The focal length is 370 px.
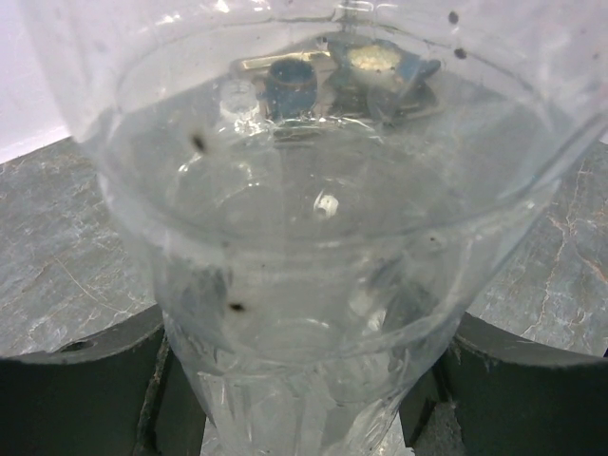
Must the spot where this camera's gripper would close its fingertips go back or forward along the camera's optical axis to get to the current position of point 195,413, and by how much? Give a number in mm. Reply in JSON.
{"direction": "back", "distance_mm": 39}

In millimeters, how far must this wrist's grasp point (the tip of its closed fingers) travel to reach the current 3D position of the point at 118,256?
355

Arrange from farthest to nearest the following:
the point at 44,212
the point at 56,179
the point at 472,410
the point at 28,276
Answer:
the point at 56,179, the point at 44,212, the point at 28,276, the point at 472,410

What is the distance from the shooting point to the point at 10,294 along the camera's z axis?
1.282 ft

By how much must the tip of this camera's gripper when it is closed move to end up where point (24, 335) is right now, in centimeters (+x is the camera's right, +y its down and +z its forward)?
(-27.9, 8.6, 21.4)

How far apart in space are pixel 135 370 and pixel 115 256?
405mm

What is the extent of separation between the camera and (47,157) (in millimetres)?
529

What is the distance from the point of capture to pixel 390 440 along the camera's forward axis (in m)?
0.321

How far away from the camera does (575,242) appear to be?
475mm

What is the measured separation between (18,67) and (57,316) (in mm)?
352

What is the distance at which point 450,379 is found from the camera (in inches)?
3.23

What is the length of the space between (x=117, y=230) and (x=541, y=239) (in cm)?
53.3

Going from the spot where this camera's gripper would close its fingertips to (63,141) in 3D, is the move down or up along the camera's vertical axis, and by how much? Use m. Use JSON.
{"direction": "up", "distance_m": 0.152}

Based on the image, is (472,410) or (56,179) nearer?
(472,410)

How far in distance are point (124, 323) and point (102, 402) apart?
0.114 ft

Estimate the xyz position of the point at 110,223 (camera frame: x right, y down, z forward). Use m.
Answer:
(-0.245, -0.007, 0.457)

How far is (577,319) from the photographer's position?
404mm

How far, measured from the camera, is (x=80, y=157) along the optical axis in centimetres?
53.2

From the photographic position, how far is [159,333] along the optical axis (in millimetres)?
87

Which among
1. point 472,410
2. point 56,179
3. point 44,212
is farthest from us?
point 56,179

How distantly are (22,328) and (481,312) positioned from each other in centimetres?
47.5

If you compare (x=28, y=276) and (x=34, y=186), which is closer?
(x=28, y=276)

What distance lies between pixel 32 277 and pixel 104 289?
84 mm

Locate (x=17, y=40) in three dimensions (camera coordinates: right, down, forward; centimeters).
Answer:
(-37.8, -24.5, 47.8)

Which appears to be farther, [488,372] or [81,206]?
[81,206]

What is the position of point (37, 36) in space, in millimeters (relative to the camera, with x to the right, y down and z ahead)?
(-358, -254, 486)

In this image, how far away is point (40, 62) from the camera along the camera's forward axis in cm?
50.5
